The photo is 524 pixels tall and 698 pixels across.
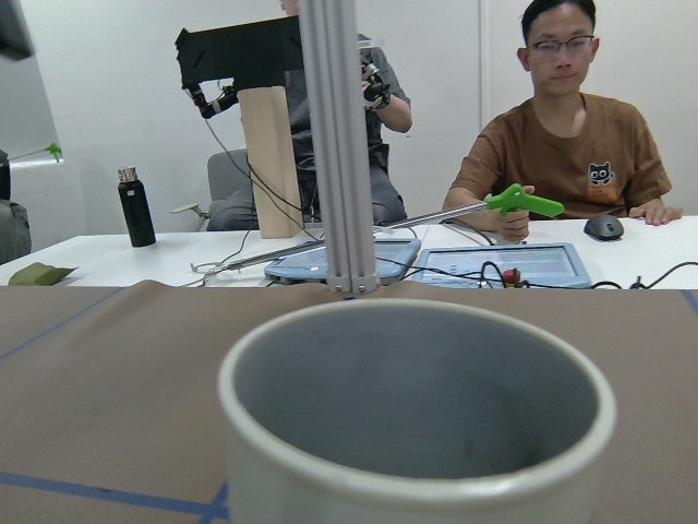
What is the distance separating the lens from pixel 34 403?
0.510 meters

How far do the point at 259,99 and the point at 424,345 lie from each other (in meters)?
1.247

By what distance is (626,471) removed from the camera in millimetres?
345

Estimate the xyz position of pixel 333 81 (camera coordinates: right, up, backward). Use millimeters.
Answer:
(-20, 212, -597)

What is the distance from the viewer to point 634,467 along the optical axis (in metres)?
0.347

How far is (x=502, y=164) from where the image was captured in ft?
4.681

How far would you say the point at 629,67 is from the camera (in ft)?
7.148

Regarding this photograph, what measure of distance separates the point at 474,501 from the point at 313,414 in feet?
0.246

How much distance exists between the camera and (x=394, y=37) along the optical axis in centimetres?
235.2

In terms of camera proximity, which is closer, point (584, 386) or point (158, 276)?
point (584, 386)

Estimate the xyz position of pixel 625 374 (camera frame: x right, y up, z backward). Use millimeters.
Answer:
(246, -102, -450)

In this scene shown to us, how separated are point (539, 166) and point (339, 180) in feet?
3.133

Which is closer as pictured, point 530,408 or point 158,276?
point 530,408

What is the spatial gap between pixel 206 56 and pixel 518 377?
1.347 meters

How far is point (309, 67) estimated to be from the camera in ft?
1.963

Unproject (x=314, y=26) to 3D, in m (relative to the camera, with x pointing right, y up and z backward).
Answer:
(-0.041, 0.270, -0.582)

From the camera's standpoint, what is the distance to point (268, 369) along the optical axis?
13.4cm

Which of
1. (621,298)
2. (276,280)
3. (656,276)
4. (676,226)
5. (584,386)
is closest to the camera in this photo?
(584,386)

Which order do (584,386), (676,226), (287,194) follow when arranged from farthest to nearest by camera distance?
(287,194), (676,226), (584,386)

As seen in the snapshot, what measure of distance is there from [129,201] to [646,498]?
4.602 feet

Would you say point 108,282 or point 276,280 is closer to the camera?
point 276,280

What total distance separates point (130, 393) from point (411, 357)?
0.445m

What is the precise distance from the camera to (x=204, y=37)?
127.5 centimetres
